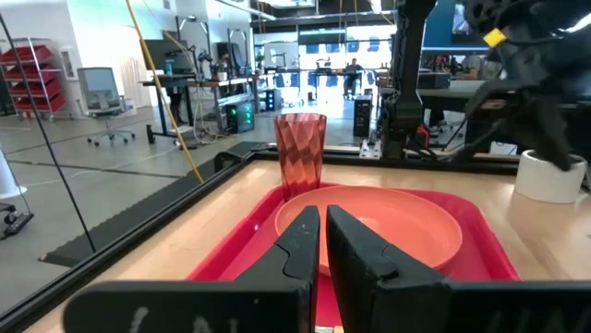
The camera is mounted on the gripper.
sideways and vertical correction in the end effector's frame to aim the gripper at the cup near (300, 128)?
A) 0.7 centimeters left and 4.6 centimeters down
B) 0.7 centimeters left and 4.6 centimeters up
A
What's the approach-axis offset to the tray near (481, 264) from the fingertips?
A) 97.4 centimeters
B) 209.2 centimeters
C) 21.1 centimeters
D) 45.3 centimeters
C
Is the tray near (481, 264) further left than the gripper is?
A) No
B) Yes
A
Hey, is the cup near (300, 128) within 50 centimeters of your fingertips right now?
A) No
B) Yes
B
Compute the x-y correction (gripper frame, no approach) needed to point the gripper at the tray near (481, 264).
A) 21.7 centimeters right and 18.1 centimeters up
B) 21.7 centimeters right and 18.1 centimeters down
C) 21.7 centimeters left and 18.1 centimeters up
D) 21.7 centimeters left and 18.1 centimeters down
B
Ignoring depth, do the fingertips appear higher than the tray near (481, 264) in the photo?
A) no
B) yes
B
